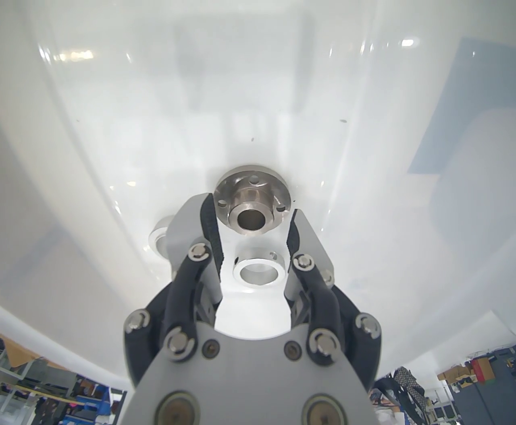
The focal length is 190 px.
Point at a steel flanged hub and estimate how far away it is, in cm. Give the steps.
Position in the image: (250, 204)
Edge pixels: (244, 166), (260, 233)
Apparent span = sqrt((260 - 244)^2 + (233 - 166)^2) = 69 px
Actual span ≈ 4.7 cm
Distance from the camera = focal length * actual span / apparent span = 190 * 4.7 / 69 = 12.9 cm
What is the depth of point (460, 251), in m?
0.183
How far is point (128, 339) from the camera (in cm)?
6.5
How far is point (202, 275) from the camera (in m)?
0.083
